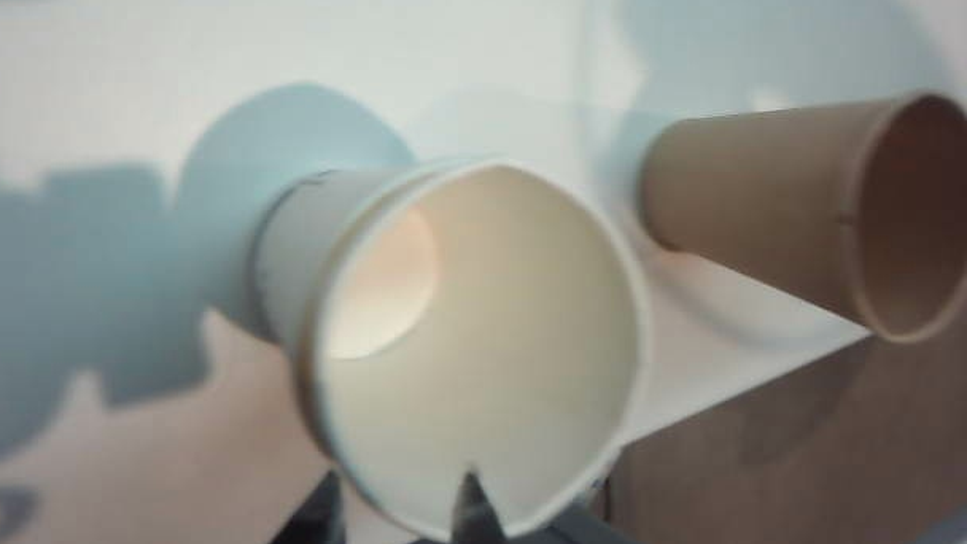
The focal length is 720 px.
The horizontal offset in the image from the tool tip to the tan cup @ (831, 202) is 0.109 m right.
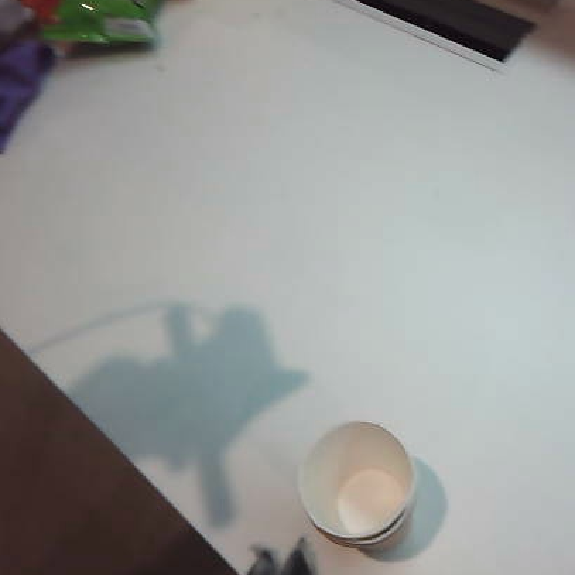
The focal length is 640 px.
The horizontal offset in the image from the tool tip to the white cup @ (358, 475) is 0.012 m right.
